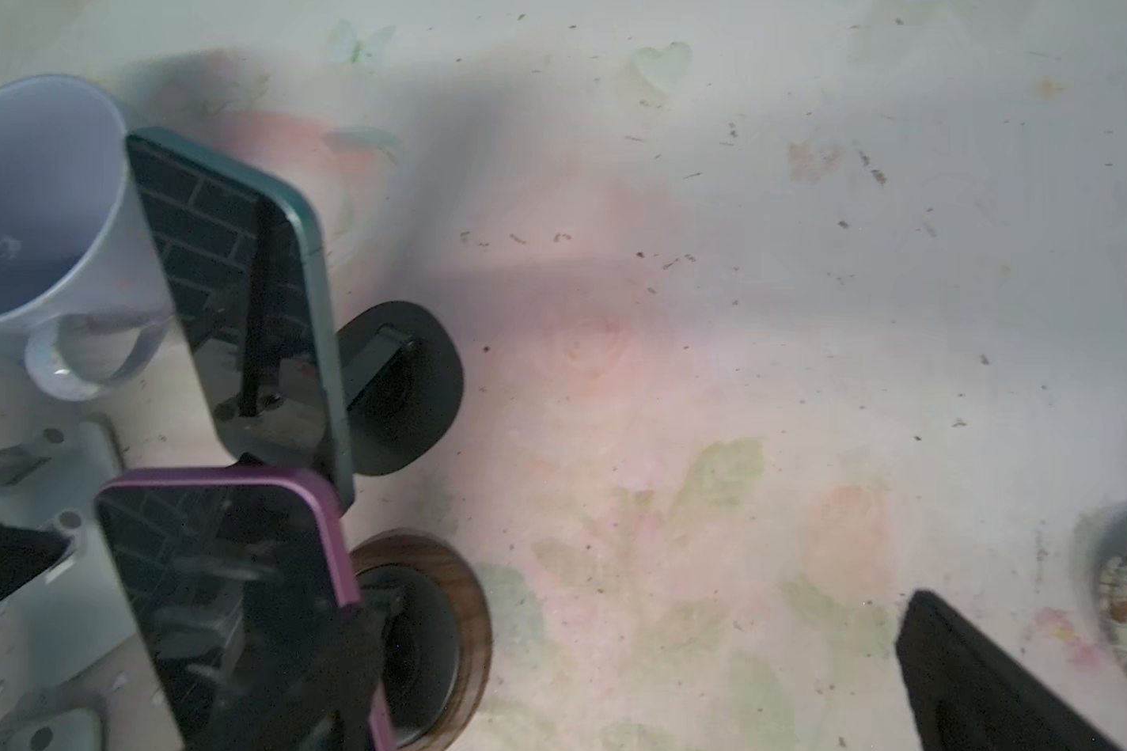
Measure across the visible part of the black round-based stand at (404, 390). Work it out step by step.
Physical size ~ 8.2 cm
Edge pixels: (393, 301), (413, 460)
Apparent size = sqrt((413 - 393)**2 + (460 - 301)**2) = 160 px
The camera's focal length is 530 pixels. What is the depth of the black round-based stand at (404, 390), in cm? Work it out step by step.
Distance from the camera = focal length * physical size / apparent size = 530 * 8.2 / 160 = 27.2 cm
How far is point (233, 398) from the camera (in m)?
0.222
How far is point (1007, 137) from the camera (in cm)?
28.4
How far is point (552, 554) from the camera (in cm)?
25.8
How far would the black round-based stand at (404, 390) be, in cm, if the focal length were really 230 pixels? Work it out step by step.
Distance from the camera = focal length * physical size / apparent size = 230 * 8.2 / 160 = 11.8 cm
